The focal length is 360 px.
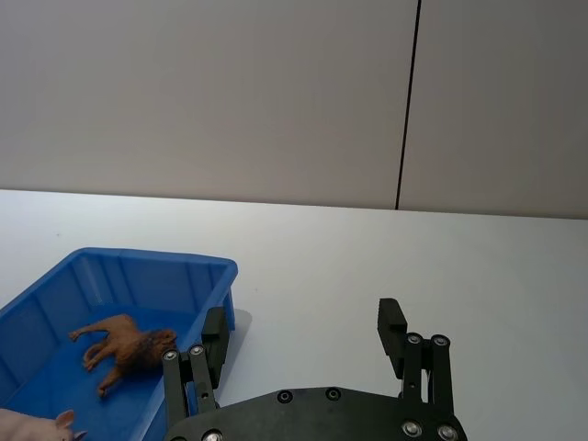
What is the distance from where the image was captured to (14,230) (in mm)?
562

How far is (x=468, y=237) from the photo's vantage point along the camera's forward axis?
500mm

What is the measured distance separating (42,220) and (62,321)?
312mm

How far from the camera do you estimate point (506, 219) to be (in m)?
0.535

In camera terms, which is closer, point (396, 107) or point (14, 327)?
point (14, 327)

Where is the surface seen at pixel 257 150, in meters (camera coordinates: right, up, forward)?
(-0.055, 0.113, 0.578)

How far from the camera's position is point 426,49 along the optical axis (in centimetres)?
46.5

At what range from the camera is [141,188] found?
65.4 cm

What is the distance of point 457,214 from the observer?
21.84 inches

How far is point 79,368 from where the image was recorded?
327mm

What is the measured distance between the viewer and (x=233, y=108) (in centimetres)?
55.2

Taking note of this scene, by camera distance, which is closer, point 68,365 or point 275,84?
point 68,365

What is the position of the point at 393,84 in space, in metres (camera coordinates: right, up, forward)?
(0.139, 0.186, 0.494)

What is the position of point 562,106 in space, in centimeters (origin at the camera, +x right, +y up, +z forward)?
(35.0, 14.9, 46.4)

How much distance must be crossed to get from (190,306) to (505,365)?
12.10 inches

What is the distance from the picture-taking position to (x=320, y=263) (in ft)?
1.523

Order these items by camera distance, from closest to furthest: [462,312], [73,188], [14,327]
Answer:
[14,327]
[462,312]
[73,188]

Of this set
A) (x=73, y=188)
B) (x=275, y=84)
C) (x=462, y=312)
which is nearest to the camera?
(x=462, y=312)

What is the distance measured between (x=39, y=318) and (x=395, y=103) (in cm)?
48.6

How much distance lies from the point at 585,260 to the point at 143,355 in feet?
1.690

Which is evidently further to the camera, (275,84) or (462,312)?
(275,84)

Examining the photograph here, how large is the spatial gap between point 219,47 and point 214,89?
0.196ft

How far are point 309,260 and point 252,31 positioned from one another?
0.322 metres
